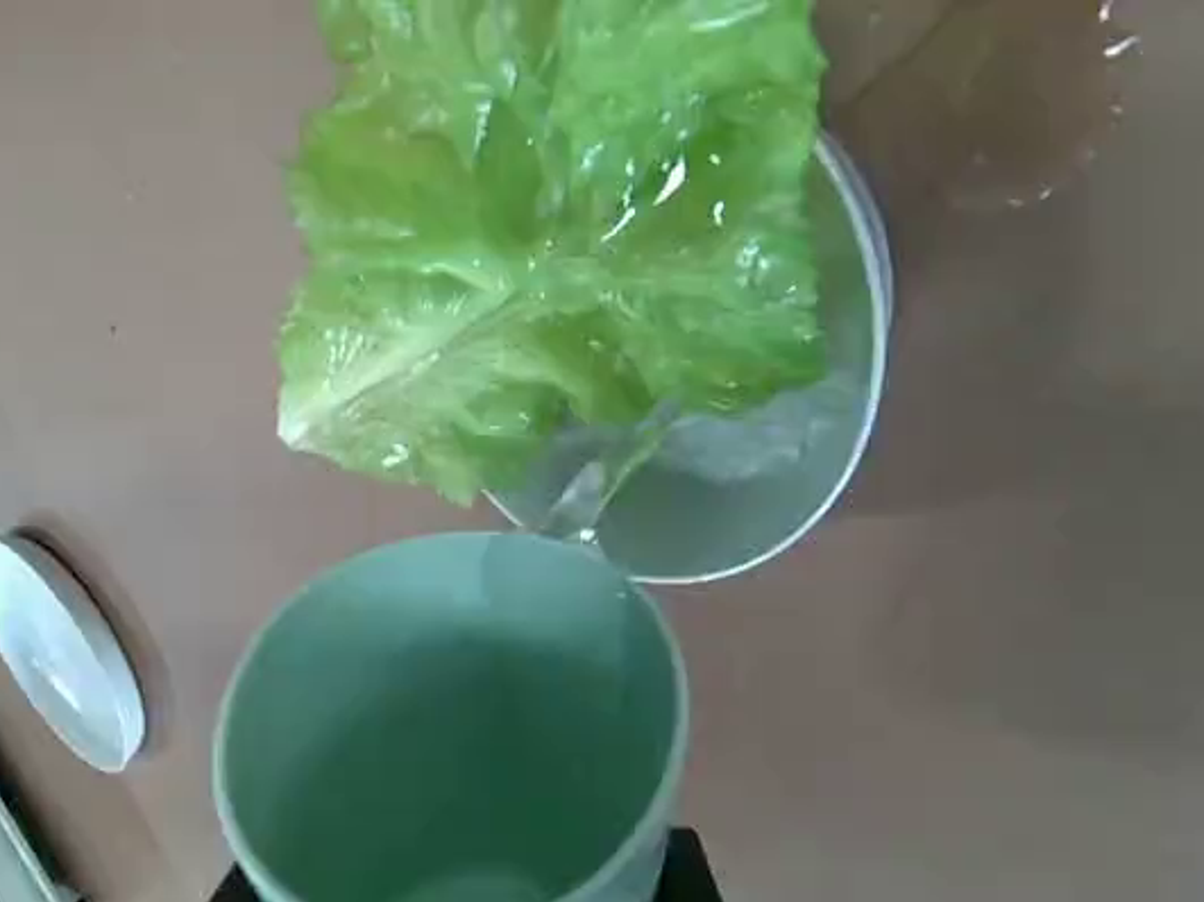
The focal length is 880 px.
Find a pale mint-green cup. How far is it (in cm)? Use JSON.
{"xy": [459, 773], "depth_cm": 16.7}
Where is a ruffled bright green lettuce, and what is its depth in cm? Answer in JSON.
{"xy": [558, 227], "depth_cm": 18.1}
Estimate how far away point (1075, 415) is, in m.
0.187
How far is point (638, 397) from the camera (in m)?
0.197
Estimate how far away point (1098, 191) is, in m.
0.168
